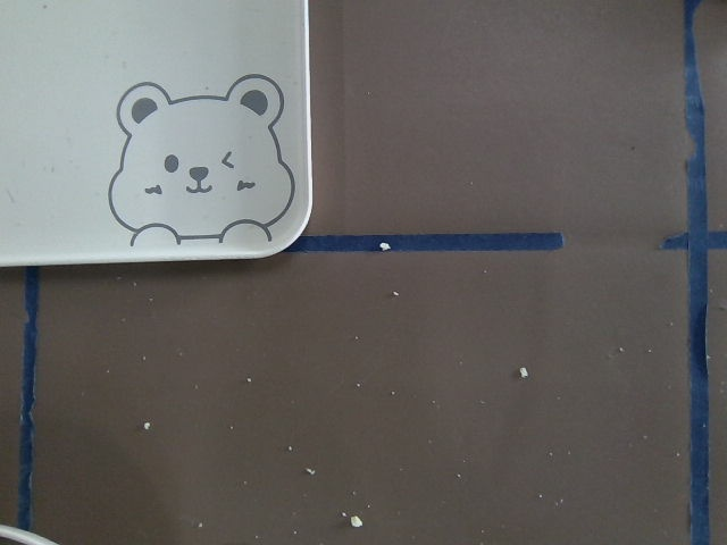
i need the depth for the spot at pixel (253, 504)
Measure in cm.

~31.1 cm

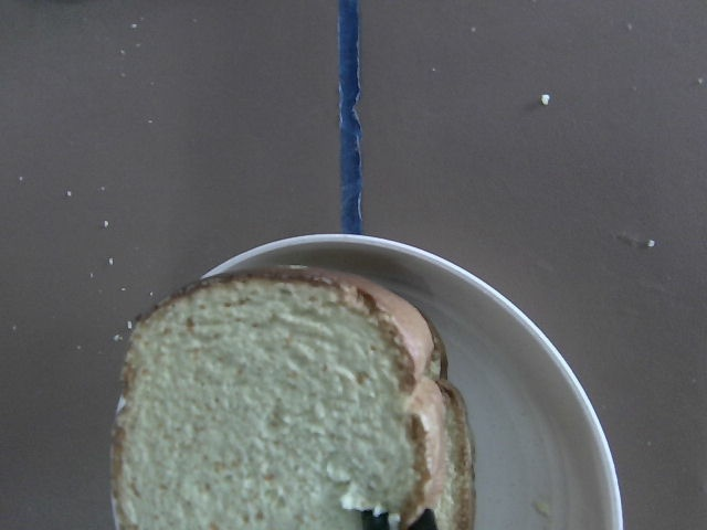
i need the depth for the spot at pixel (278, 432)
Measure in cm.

~12.9 cm

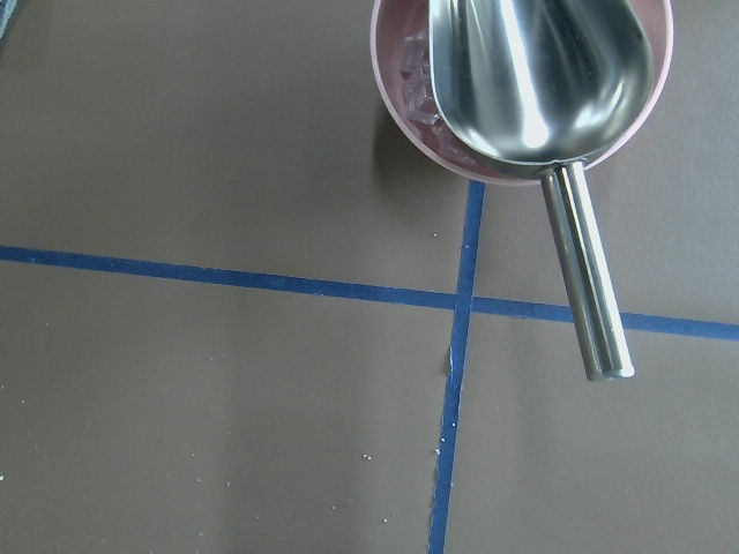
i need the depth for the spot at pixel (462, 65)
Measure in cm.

~25.4 cm

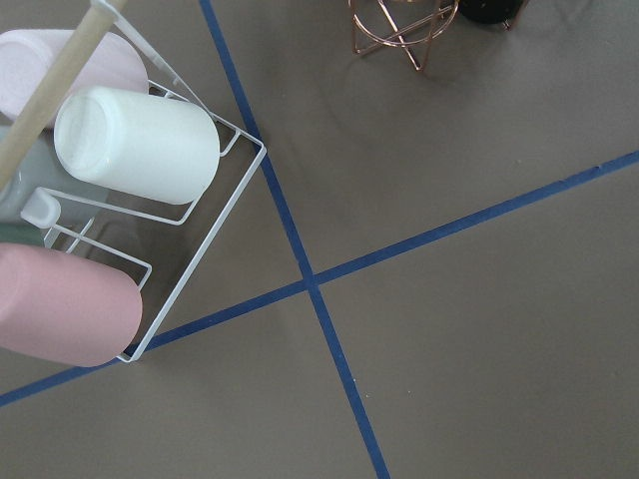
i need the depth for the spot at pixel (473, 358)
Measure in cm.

~38.4 cm

